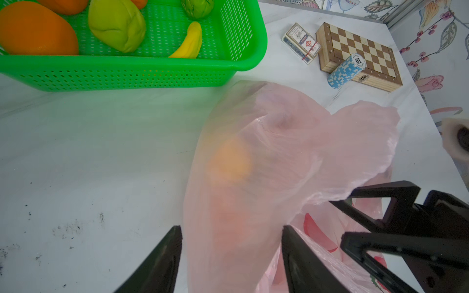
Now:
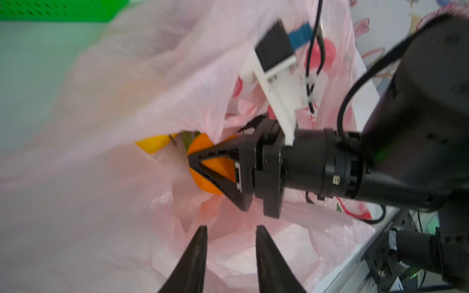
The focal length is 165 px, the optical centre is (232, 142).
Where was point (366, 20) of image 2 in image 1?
[438, 77]
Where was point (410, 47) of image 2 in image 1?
moved
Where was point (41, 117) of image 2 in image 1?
[174, 154]
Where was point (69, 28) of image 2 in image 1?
[194, 91]
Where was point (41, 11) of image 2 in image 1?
[184, 84]
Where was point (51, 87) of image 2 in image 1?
[181, 134]
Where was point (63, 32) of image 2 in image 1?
[190, 95]
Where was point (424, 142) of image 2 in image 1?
moved
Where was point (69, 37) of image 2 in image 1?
[193, 98]
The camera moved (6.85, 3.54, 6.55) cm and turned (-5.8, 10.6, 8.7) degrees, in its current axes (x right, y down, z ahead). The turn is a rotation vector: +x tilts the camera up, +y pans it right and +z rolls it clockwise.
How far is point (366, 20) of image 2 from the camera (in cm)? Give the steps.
Match in image 1: (438, 77)
Lens distortion: small, but non-square pixels can throw off triangulation
Depth by eye ≈ 54.2 cm
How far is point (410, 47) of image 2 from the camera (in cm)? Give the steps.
Match in image 1: it moved, so can't triangulate
Depth by eye ≈ 7.7 cm
